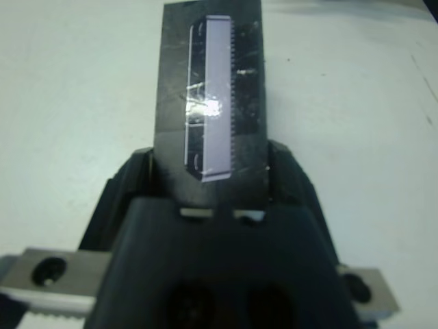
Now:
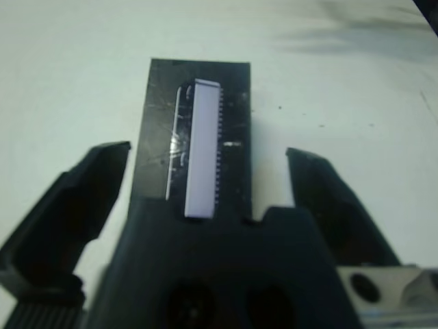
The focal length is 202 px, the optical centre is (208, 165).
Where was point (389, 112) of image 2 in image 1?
[382, 66]
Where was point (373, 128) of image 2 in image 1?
[367, 77]
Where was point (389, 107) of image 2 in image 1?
[382, 63]
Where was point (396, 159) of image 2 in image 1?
[386, 101]
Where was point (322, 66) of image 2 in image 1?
[326, 29]
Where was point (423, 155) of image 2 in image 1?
[410, 99]
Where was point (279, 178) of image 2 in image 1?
[285, 111]
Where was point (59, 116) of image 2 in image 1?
[102, 61]
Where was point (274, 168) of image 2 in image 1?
[281, 104]
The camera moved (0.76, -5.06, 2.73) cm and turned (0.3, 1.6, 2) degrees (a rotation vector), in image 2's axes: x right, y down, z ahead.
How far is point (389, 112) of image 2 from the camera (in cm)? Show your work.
In image 1: (382, 66)
Lens distortion: small
With the camera's turn undone = (382, 66) rotated by (-0.3, -1.6, -2) degrees = (369, 64)
Parallax in y = 64 - 112 = -48 px
Pixels from centre = 64 - 165 = -101 px
Depth = (focal length × move down - pixels from centre × move ahead) / parallax = (202 × (-5.06) - (-101) × 2.73) / (-48) = (-1022.12 - (-275.73)) / (-48) = -746.39 / (-48) = 15.5 cm
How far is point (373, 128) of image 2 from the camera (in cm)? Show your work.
In image 1: (367, 77)
Lens distortion: small
With the camera's turn undone = (367, 77) rotated by (-0.3, -1.6, -2) degrees = (355, 75)
Parallax in y = 75 - 128 = -53 px
Pixels from centre = 75 - 165 = -90 px
Depth = (focal length × move down - pixels from centre × move ahead) / parallax = (202 × (-5.06) - (-90) × 2.73) / (-53) = (-1022.12 - (-245.7)) / (-53) = -776.42 / (-53) = 14.6 cm
